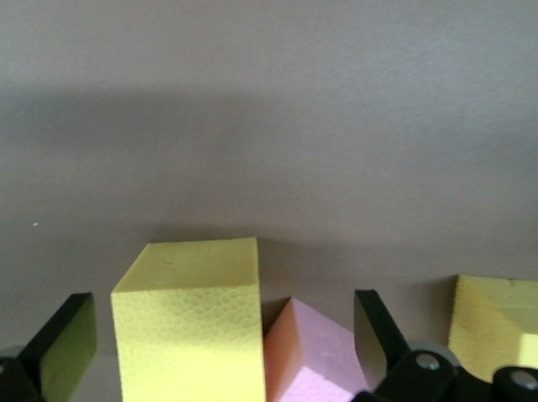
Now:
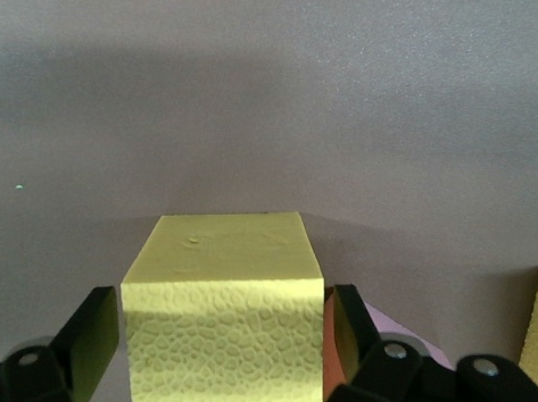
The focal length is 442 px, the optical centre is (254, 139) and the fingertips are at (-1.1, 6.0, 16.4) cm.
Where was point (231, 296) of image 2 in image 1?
[192, 300]
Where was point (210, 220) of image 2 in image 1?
[185, 246]
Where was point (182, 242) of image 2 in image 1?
[160, 263]
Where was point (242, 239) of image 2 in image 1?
[208, 259]
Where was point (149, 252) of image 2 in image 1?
[135, 270]
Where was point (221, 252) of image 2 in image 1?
[188, 270]
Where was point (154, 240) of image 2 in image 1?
[139, 261]
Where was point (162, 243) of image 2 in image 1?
[145, 264]
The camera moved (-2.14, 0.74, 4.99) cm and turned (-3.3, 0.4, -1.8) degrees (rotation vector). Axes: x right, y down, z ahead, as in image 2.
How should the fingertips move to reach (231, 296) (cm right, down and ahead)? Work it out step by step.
Match in image 1: (192, 300)
Lens distortion: small
Without the rotation = (192, 300) rotated by (3.3, -0.4, 1.8) degrees = (186, 270)
Parallax in x = 186 - 231 = -45 px
Pixels from centre = 186 - 254 = -68 px
Depth = (focal length * move right - pixels from centre * move ahead) / parallax = (442 * (-2.14) - (-68) * 4.99) / (-45) = (-945.88 - (-339.32)) / (-45) = -606.56 / (-45) = 13.5 cm
Right of the camera = (x - centre x) * depth / focal length = (231 - 254) * 13.5 / 442 = -0.7 cm
Down from the camera = (y - centre y) * depth / focal length = (296 - 139) * 13.5 / 442 = 4.8 cm
From the fingertips = (right, down, depth) - fingertips = (-0.7, 4.8, 13.5) - (-1.1, 6.0, 16.4) = (0.4, -1.2, -2.9) cm
Between the fingers? maybe
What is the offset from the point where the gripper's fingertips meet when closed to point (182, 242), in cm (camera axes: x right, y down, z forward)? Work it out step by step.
Match in image 1: (160, 263)
Lens distortion: small
Without the rotation = (160, 263) rotated by (3.3, -0.4, 1.8) degrees = (155, 233)
Parallax in x = 155 - 182 = -27 px
Pixels from centre = 155 - 254 = -99 px
Depth = (focal length * move right - pixels from centre * move ahead) / parallax = (442 * (-2.14) - (-99) * 4.99) / (-27) = (-945.88 - (-494.01)) / (-27) = -451.87 / (-27) = 16.7 cm
Right of the camera = (x - centre x) * depth / focal length = (182 - 254) * 16.7 / 442 = -2.7 cm
Down from the camera = (y - centre y) * depth / focal length = (242 - 139) * 16.7 / 442 = 3.9 cm
From the fingertips = (right, down, depth) - fingertips = (-2.7, 3.9, 16.7) - (-1.1, 6.0, 16.4) = (-1.6, -2.1, 0.3) cm
Between the fingers? no
